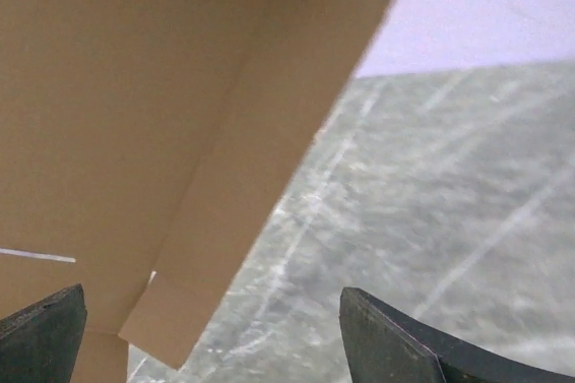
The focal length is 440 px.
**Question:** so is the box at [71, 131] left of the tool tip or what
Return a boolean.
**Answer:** True

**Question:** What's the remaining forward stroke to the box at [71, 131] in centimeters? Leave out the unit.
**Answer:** 11.0

